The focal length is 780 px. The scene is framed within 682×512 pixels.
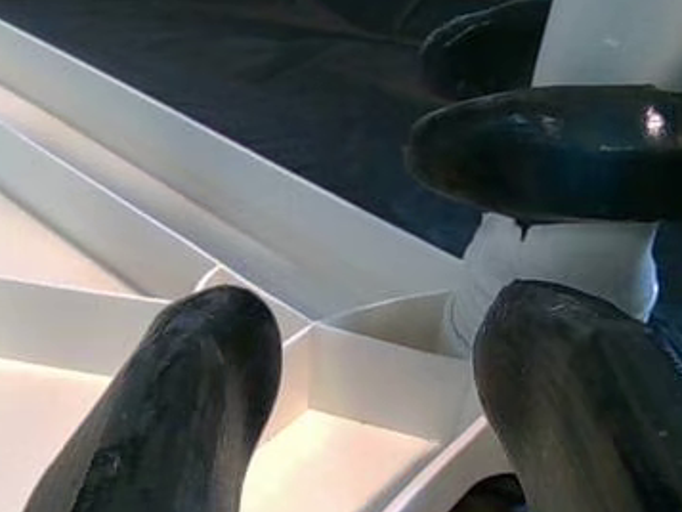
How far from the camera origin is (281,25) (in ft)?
1.393

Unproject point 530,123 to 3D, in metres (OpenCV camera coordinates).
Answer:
(0.036, -0.026, 0.152)

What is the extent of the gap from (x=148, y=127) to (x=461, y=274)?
0.137m

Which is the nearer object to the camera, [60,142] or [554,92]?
[554,92]

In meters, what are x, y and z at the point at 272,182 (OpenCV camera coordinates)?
(-0.021, -0.023, 0.242)

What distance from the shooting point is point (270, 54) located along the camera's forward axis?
39.4 cm

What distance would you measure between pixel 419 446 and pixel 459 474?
0.061ft

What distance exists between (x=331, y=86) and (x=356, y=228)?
166 millimetres

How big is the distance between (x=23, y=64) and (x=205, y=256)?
16.0 cm

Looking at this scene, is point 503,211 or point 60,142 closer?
point 503,211

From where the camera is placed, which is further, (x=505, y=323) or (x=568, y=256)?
(x=568, y=256)

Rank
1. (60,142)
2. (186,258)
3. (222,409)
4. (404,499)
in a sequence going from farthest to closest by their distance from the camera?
(60,142) → (186,258) → (404,499) → (222,409)

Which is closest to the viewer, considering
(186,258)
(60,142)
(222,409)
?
(222,409)

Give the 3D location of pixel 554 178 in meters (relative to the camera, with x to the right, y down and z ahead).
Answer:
(0.041, -0.015, 0.152)

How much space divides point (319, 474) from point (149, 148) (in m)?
0.153

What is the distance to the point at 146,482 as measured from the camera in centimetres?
6.2

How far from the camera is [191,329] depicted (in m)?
0.082

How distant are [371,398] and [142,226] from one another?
8.7 cm

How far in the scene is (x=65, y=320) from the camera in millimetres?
196

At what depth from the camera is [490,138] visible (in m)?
0.153

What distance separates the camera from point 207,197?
10.46 inches

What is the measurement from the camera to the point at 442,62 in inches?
7.87

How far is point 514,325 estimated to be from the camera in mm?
90
